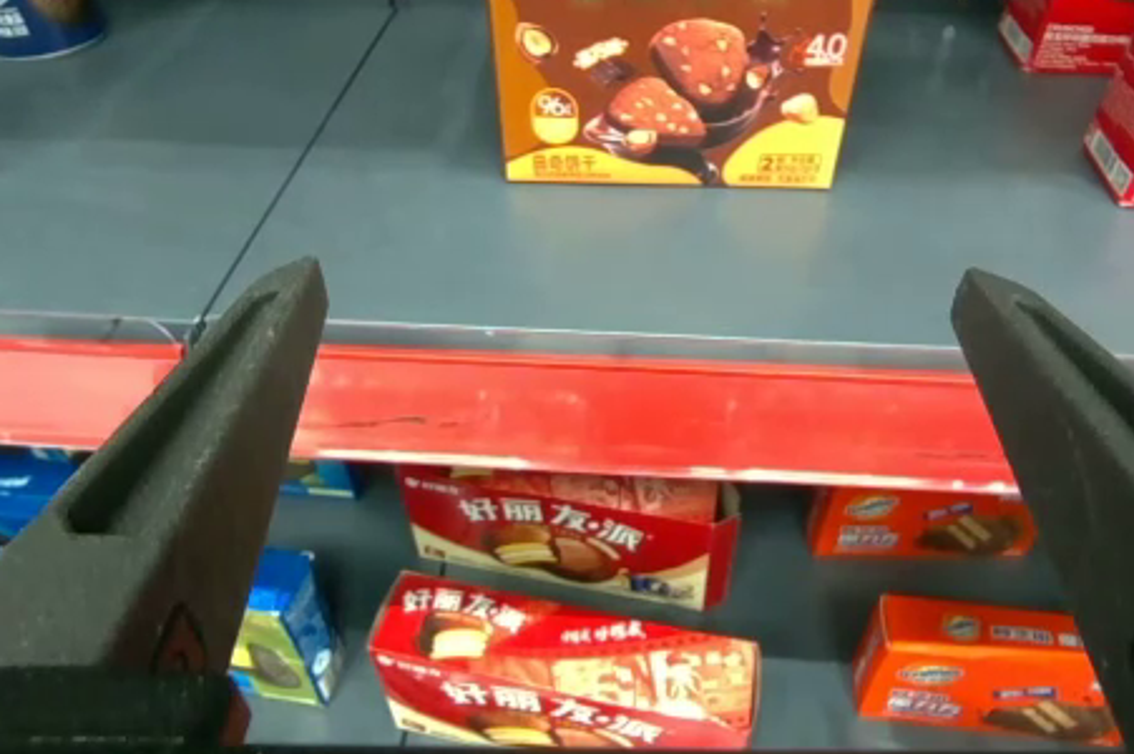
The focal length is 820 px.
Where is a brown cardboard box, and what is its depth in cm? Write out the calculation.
Pixel: (685, 13)
Opposite edges: (489, 25), (868, 25)
Apparent size = 868 - 489 = 379 px
Physical size ≈ 13.7 cm
Depth = focal length * physical size / apparent size = 820 * 13.7 / 379 = 29.6 cm
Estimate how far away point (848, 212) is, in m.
0.332
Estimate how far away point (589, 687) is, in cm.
50.5
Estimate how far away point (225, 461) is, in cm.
8.9
